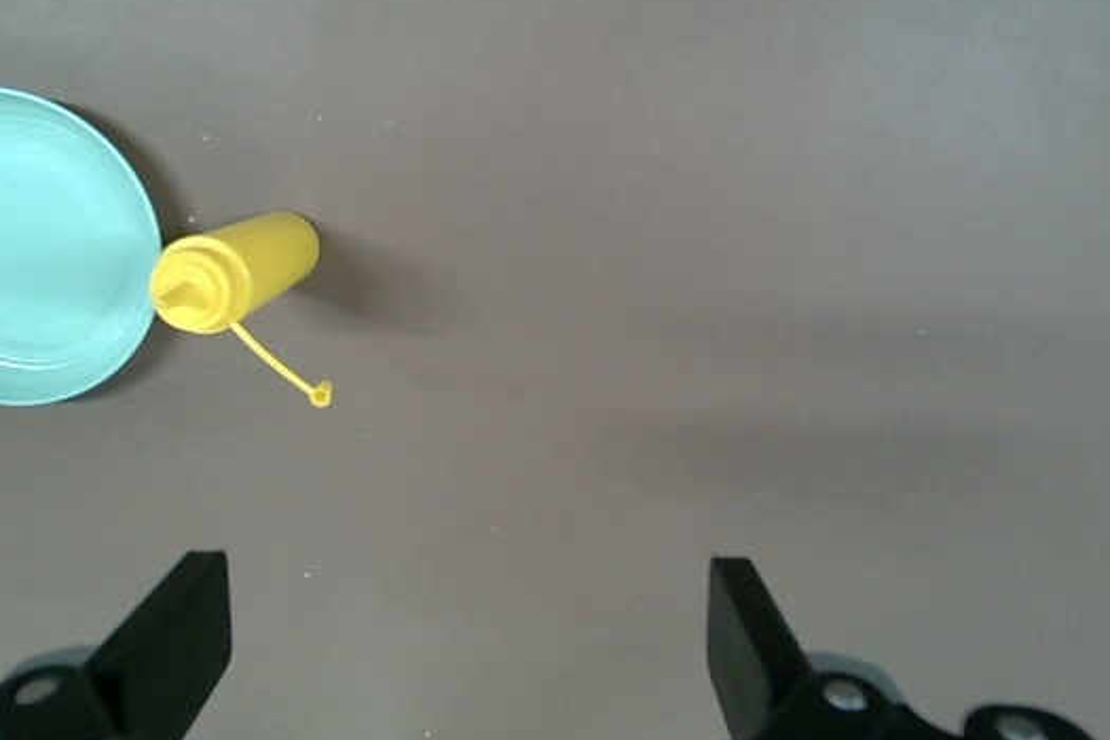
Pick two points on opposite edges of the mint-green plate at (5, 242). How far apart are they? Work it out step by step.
Actual size: about 19.7 cm
Edge pixels: (4, 89), (4, 402)
Size in the image = 402 - 89 = 313 px
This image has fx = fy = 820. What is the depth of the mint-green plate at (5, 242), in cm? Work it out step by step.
Depth = focal length * actual size / size in the image = 820 * 19.7 / 313 = 51.6 cm
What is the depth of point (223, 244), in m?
0.389
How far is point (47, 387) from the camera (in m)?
0.521
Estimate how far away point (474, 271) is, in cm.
52.7
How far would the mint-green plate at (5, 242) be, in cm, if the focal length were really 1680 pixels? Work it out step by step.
Depth = focal length * actual size / size in the image = 1680 * 19.7 / 313 = 105.7 cm
